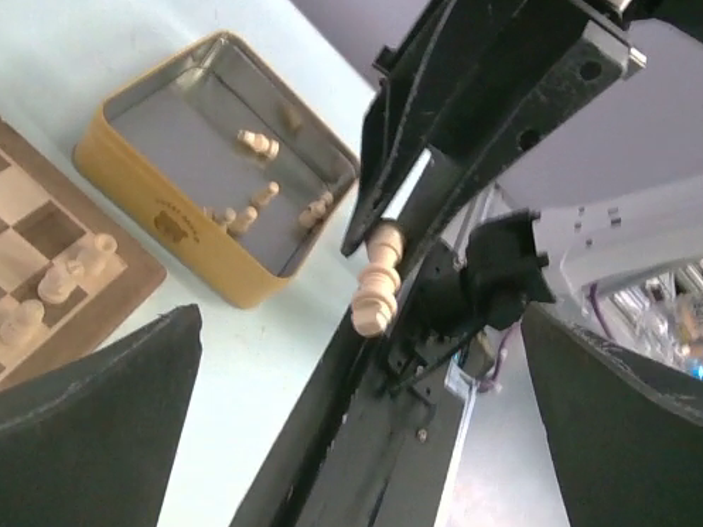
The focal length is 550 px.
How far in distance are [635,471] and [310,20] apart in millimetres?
758

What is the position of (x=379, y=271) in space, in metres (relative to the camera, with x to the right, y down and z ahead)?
(0.011, 0.003, 0.209)

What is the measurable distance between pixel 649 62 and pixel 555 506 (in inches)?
20.42

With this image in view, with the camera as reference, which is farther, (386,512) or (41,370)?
(386,512)

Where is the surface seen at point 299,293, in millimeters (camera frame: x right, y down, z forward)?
(-45, 26, 486)

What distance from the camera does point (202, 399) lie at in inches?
15.38

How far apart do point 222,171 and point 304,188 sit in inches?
3.48

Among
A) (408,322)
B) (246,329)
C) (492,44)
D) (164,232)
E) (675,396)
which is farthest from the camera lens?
(408,322)

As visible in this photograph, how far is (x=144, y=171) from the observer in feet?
1.237

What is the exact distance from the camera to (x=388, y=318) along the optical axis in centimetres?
19.9

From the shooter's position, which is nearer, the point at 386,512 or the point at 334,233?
the point at 386,512

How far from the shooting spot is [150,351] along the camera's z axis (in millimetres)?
117

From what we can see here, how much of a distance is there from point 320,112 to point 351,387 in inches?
12.16

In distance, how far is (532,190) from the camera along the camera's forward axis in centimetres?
79.0

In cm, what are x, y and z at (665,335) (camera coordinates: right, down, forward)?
(53.5, 12.3, 92.6)

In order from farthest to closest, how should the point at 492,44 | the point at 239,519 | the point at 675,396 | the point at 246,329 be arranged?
the point at 246,329 > the point at 239,519 > the point at 492,44 > the point at 675,396

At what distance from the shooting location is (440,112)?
209 millimetres

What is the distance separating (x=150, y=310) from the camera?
0.392 meters

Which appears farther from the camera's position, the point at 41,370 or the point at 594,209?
the point at 594,209

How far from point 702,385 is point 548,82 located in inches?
5.44

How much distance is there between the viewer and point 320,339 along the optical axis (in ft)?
1.573

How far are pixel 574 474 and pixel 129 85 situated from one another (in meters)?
0.381

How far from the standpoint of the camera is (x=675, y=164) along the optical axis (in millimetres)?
698
